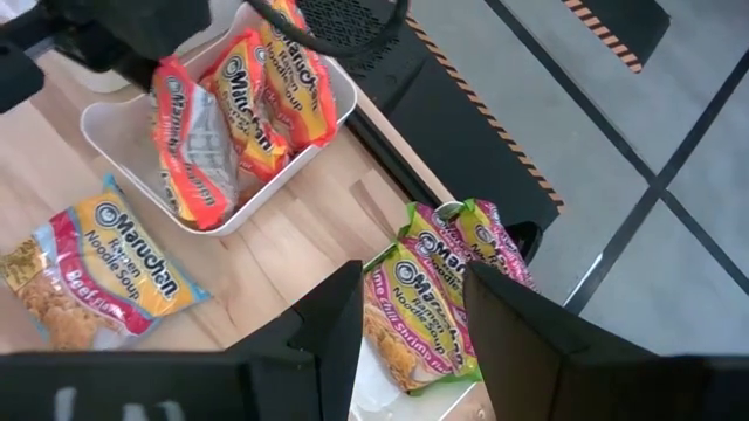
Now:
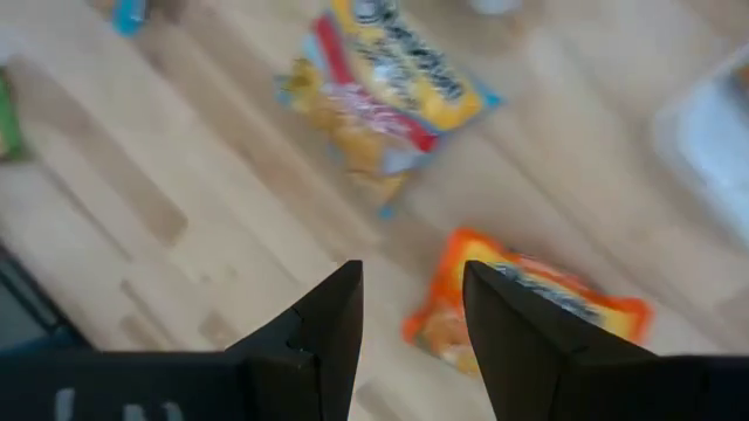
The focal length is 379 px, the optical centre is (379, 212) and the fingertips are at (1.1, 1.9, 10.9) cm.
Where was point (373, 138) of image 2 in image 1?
[86, 318]
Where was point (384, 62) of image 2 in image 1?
[114, 257]
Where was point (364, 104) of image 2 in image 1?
[85, 289]
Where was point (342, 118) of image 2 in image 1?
[57, 300]
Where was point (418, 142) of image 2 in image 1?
[132, 325]
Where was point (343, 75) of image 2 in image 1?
[70, 263]
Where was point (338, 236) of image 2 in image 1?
out of view
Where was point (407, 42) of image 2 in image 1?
[137, 246]
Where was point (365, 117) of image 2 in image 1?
[83, 300]
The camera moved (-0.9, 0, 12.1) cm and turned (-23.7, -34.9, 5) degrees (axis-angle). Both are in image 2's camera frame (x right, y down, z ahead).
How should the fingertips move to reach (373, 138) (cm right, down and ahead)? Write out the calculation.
Same point in image 1: (86, 318)
Lens distortion: small, but the parallax is too slight for a reliable depth
Depth by eye ≈ 25.8 cm
Right of the camera = (x - centre x) × depth / focal length = (373 - 379) × 25.8 / 379 = -0.4 cm
Down from the camera = (y - centre y) × depth / focal length = (138 - 212) × 25.8 / 379 = -5.0 cm
Offset = (right, down, depth) - fingertips = (-0.4, -5.0, 25.8) - (1.1, 1.9, 10.9) = (-1.5, -6.9, 14.9) cm
Would the fingertips close on that exact spot? no
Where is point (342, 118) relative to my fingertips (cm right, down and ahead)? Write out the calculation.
Same point in image 1: (57, 300)
Lens distortion: small, but the parallax is too slight for a reliable depth
Depth by eye ≈ 26.1 cm
Right of the camera = (x - centre x) × depth / focal length = (342 - 379) × 26.1 / 379 = -2.5 cm
Down from the camera = (y - centre y) × depth / focal length = (118 - 212) × 26.1 / 379 = -6.5 cm
Offset = (right, down, depth) - fingertips = (-2.5, -6.5, 26.1) - (1.1, 1.9, 10.9) = (-3.6, -8.4, 15.2) cm
Would the fingertips close on that exact spot? no
